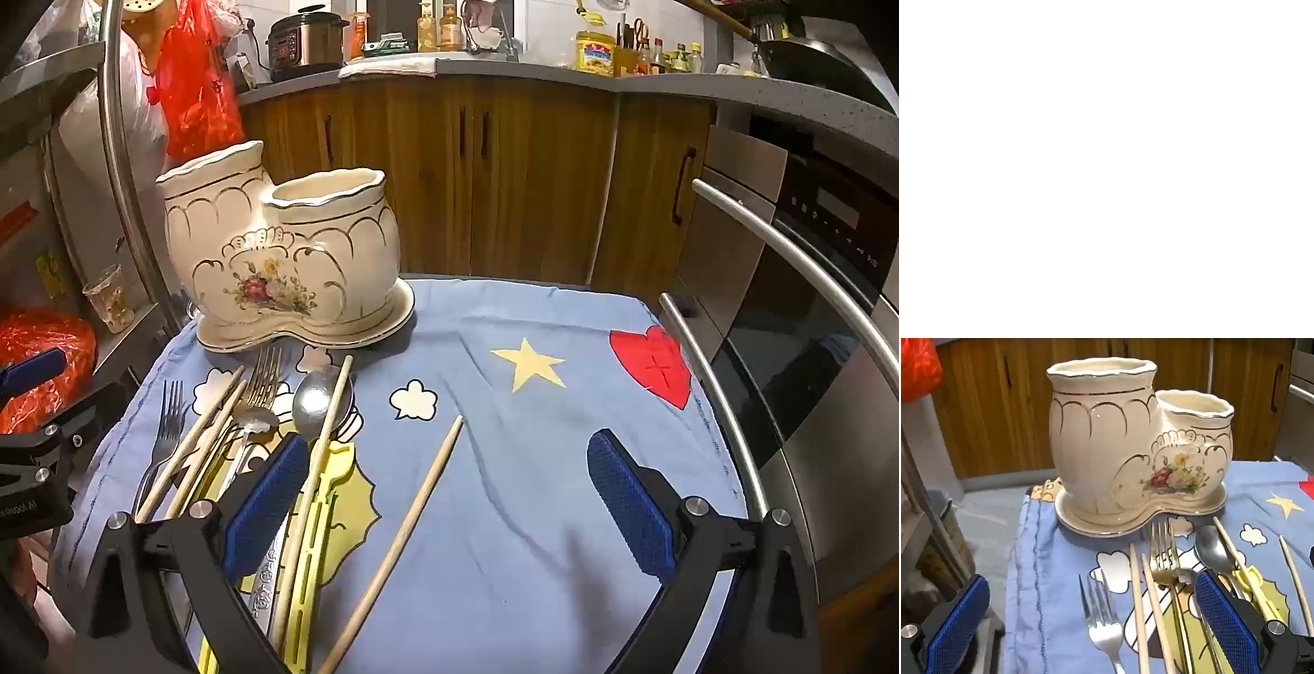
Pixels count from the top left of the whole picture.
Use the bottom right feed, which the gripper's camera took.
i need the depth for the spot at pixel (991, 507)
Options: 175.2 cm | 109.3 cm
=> 109.3 cm
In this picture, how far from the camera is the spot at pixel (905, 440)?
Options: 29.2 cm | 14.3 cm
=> 29.2 cm
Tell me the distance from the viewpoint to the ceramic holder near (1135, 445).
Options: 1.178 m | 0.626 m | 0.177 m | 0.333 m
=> 0.177 m
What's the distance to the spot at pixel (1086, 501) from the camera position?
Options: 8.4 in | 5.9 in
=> 8.4 in
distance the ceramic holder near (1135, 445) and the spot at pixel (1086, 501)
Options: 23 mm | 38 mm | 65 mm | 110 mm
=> 65 mm
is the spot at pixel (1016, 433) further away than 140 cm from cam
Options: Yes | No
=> No
